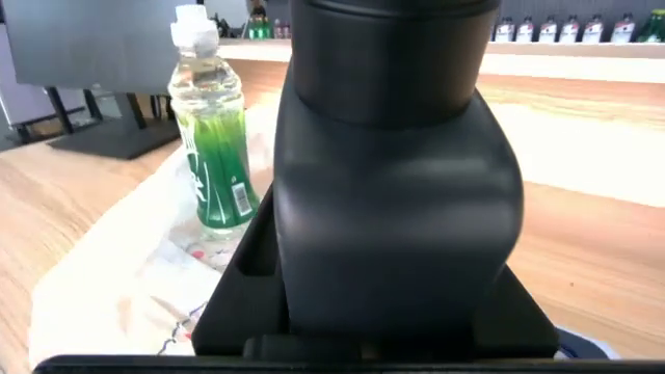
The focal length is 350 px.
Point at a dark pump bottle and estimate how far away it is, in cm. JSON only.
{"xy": [398, 182], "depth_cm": 5.1}
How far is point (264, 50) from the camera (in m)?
0.509
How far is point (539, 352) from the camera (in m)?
0.066
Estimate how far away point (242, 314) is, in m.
0.071
